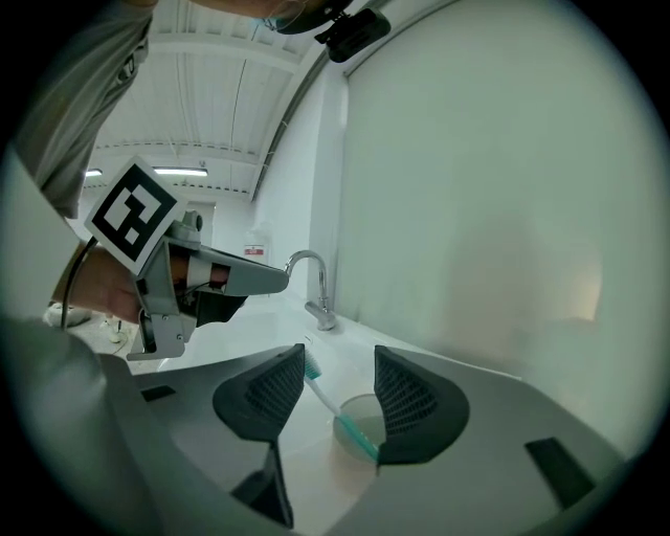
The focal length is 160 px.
How distant is the point at (218, 206) from the point at (412, 169) in inches? Answer: 183.5 inches
What's the z-distance of the point at (339, 285) from the camera in inches? Answer: 31.0 inches
I'm checking: the point at (479, 217) further than 8.9 inches from the camera? Answer: yes
Check if the point at (357, 199) is closer to camera than the point at (218, 206). Answer: yes
What is the range offset of the point at (412, 169) behind the point at (196, 229) in inches? Answer: 12.7 inches
What depth does the camera see the point at (227, 168) at in inches? Answer: 98.8 inches
